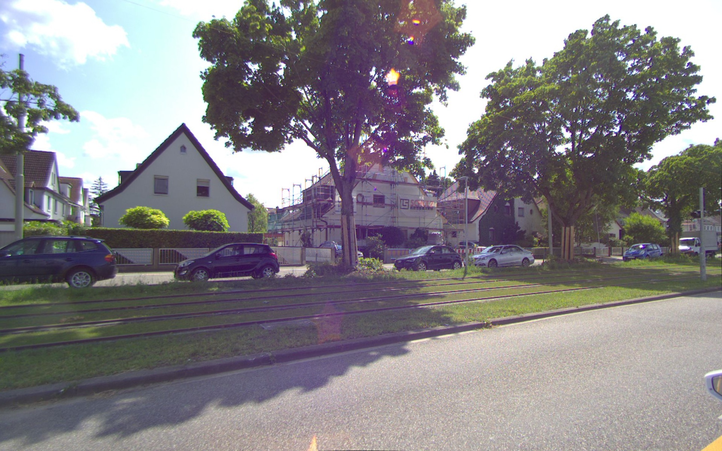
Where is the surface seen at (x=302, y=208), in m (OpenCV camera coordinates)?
(-5.28, -1.65, 31.94)

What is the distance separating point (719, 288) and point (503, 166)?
1775cm

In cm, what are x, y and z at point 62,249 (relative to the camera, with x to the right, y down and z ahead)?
(-935, 64, 1148)

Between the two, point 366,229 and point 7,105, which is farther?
point 366,229

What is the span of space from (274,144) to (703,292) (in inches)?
660

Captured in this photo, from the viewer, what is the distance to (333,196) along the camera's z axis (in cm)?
3037

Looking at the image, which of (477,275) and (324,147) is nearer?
(477,275)

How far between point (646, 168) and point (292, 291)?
118ft

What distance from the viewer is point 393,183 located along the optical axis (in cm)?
3469

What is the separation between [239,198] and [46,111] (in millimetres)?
15947

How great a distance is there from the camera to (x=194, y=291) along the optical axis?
1050 centimetres

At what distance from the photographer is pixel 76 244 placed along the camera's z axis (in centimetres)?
1174

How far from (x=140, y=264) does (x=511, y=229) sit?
114 feet

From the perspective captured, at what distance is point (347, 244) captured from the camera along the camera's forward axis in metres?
16.6

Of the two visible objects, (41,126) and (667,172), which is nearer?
(41,126)

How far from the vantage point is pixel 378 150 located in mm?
18404

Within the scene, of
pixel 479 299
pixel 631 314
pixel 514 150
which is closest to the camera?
pixel 631 314

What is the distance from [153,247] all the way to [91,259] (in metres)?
8.04

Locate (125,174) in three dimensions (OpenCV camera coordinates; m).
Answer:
(-15.20, -3.30, 23.65)

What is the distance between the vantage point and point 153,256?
19.5 meters

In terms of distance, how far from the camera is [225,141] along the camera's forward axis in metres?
15.5

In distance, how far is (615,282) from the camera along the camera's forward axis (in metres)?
12.5

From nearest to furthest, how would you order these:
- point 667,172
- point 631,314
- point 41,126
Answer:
point 631,314 < point 41,126 < point 667,172
